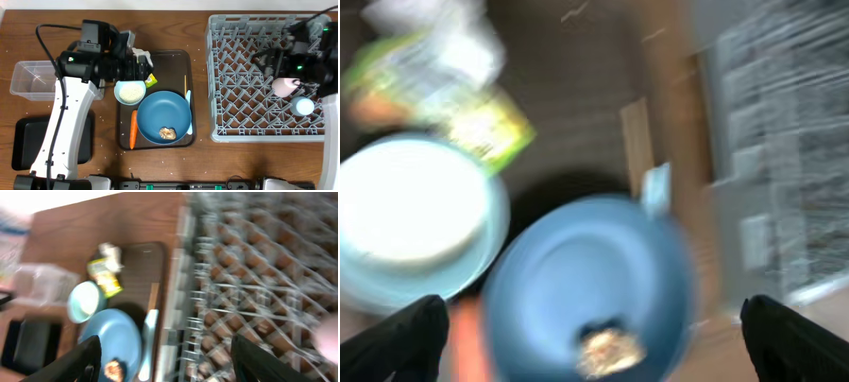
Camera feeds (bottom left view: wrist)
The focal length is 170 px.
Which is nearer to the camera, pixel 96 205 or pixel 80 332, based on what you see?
pixel 80 332

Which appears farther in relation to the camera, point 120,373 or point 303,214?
point 120,373

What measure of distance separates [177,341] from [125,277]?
264 millimetres

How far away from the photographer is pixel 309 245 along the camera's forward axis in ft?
1.05

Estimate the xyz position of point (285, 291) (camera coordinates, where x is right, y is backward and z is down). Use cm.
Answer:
(22.5, -32.3, 1.1)

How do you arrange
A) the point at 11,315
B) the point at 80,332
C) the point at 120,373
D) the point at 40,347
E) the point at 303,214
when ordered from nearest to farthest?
the point at 303,214
the point at 120,373
the point at 80,332
the point at 40,347
the point at 11,315

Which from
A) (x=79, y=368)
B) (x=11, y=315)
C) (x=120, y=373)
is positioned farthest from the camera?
(x=11, y=315)

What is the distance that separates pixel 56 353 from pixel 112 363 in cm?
27.3

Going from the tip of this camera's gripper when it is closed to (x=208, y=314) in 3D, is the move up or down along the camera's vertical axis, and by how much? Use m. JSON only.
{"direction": "down", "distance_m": 0.029}

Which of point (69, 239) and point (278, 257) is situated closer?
point (278, 257)

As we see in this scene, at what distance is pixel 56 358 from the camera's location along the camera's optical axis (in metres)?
0.58

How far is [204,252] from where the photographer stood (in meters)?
0.41

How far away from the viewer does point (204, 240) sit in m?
0.42

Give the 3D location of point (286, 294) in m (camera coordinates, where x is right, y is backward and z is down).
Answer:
(0.226, -0.321, 0.016)

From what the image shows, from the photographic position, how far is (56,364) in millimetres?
65

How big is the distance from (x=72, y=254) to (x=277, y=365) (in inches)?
29.54

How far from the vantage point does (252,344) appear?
8.2 cm

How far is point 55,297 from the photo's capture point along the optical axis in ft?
1.76

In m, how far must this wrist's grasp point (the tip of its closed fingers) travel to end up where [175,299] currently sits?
0.24

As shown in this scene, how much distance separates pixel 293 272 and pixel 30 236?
1.09 metres

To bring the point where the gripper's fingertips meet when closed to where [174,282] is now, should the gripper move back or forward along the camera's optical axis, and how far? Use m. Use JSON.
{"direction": "forward", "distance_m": 0.239}

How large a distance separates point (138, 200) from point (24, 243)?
28.21 inches

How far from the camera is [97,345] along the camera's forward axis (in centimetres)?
9.8

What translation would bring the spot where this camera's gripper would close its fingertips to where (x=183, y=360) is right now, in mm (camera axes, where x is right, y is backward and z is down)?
(36, -283, 129)

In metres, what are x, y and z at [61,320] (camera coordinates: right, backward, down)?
(-0.377, -0.606, 0.123)

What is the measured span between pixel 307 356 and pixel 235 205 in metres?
0.33

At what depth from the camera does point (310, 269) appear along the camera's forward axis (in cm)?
31.5
